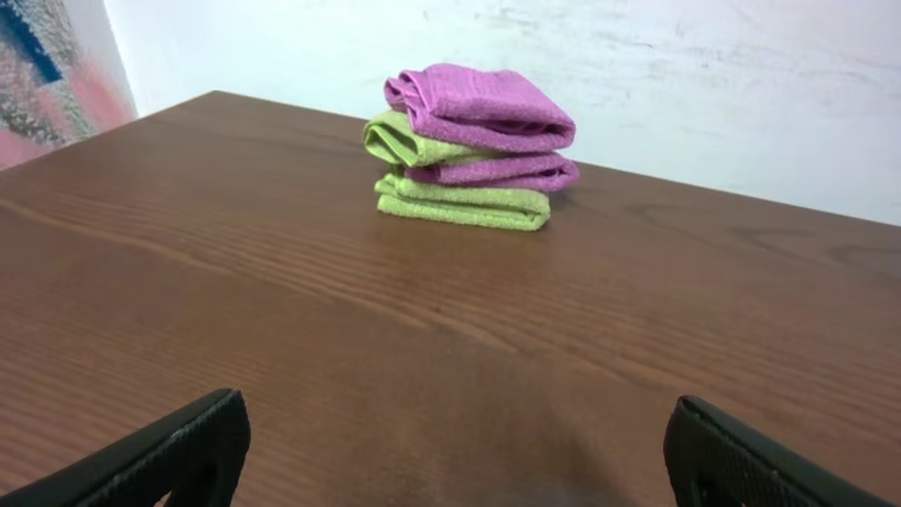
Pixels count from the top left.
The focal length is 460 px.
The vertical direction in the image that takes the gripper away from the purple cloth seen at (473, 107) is down.
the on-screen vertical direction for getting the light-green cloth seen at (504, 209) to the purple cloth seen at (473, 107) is up
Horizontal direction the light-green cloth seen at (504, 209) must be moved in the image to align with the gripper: left.
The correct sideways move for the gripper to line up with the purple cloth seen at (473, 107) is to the right.
